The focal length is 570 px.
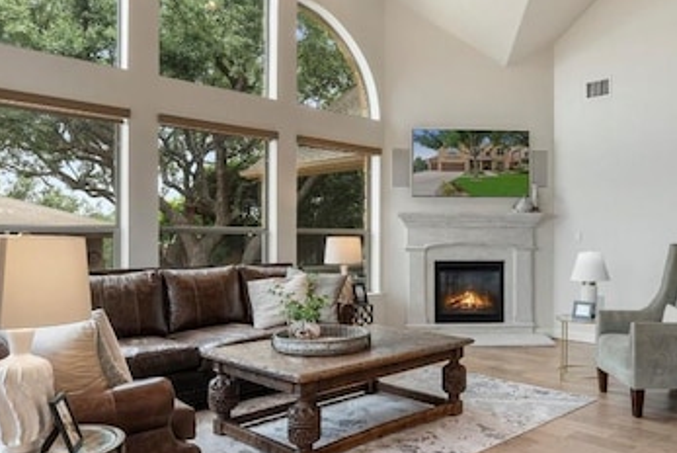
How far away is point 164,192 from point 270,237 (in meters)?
1.11

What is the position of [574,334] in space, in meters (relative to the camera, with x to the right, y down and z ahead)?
(2.66, 1.22, 6.05)

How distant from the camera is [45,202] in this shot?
16.0 feet

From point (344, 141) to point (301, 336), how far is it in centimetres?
345

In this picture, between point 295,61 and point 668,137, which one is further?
point 295,61

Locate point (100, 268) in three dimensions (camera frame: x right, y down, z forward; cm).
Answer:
(-187, 35, 509)

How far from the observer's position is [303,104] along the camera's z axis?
6319 mm

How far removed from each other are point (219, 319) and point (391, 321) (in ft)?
7.96

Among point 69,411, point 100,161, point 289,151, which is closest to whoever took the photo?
point 69,411

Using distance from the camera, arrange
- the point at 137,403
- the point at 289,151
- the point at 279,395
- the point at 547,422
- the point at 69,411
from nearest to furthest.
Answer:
the point at 69,411 → the point at 137,403 → the point at 547,422 → the point at 279,395 → the point at 289,151

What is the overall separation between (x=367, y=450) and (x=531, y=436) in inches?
37.7

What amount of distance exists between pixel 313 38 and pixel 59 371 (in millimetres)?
5066

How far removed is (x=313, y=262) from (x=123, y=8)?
295 cm

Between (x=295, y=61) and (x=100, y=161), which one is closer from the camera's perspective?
(x=100, y=161)

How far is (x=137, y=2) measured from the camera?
521 centimetres

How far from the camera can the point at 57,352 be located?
2.30m

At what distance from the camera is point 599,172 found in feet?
19.1

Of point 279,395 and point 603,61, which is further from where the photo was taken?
point 603,61

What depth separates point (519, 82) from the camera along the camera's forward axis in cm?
652

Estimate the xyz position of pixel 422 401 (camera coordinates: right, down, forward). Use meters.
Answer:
(0.57, 1.16, 3.75)

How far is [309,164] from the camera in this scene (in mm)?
6445

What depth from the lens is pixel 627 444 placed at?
296cm

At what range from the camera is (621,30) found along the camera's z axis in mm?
5642
